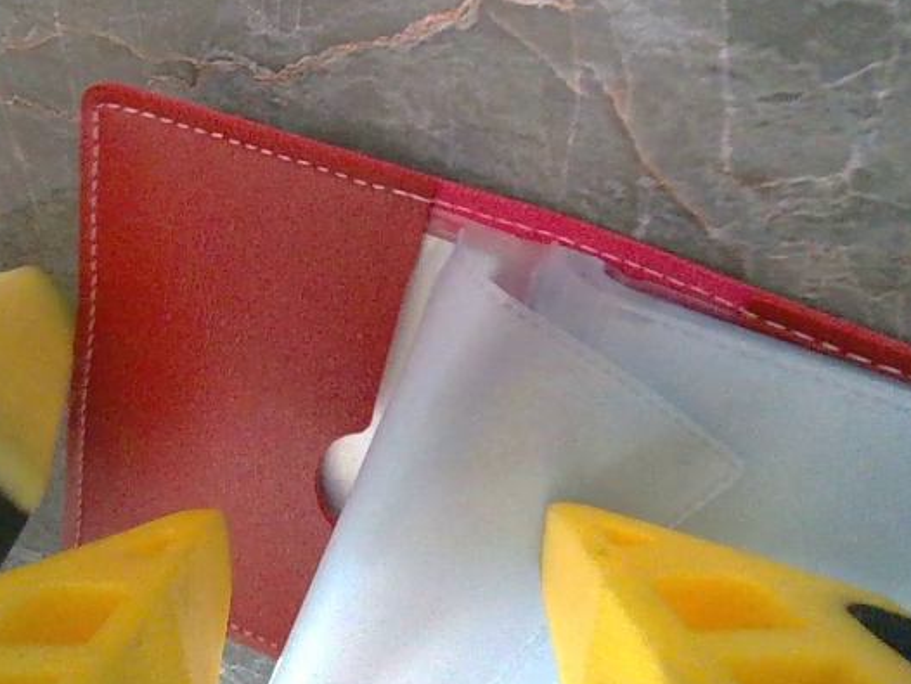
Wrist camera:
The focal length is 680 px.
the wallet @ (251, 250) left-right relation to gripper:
left
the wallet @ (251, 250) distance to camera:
5.2 in
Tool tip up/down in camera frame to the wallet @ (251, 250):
up
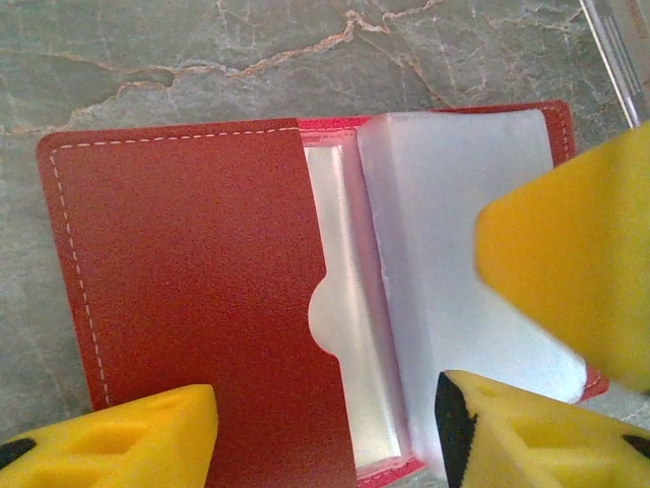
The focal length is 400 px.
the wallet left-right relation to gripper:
left
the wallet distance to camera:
3.7 in
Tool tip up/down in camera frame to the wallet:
up
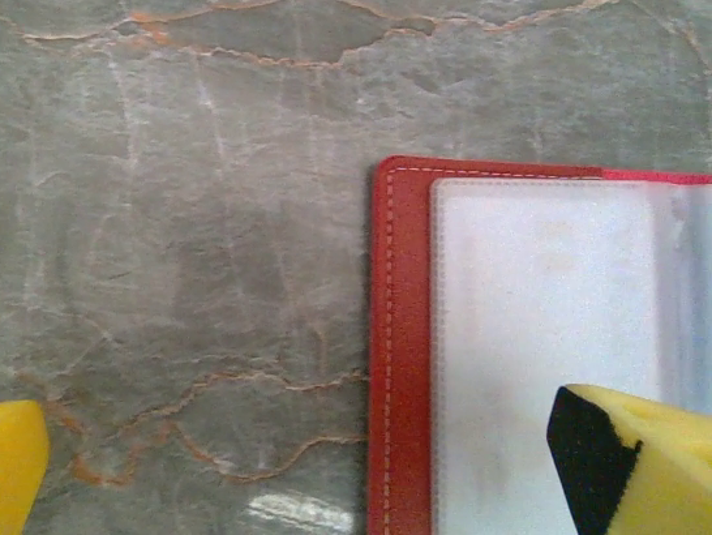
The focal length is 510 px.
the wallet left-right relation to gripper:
right
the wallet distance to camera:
5.0 in
